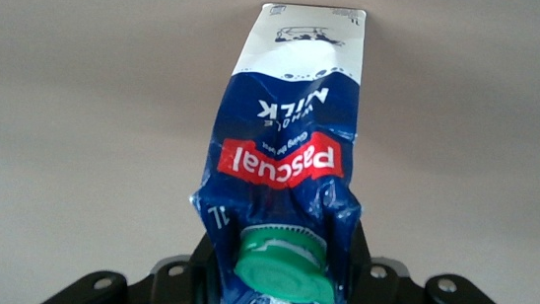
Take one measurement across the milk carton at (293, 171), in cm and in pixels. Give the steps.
Actual size ≈ 5.2 cm
Edges: (205, 168), (352, 173)
Size in the image = √((352 − 205)² + (173 − 168)²) = 147 px
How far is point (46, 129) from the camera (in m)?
0.35
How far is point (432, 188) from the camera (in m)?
0.34
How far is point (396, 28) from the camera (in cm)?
27.5
